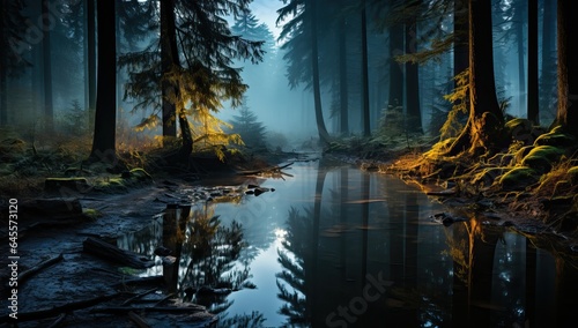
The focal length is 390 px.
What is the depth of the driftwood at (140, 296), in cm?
389.7
